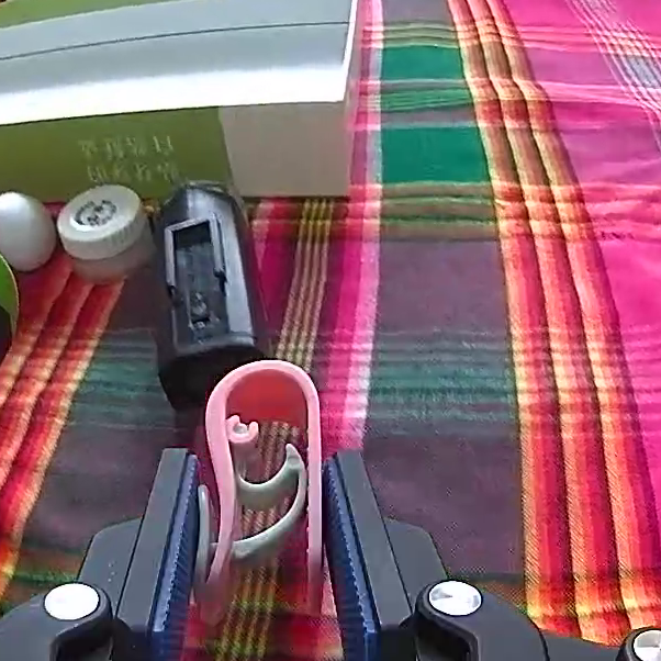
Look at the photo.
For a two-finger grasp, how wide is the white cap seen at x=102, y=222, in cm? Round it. 3
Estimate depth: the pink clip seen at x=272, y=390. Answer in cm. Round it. 13
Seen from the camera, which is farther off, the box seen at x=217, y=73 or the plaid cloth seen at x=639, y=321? box
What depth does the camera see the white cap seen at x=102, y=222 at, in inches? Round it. 8
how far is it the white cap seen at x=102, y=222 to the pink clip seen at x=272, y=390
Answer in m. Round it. 0.09
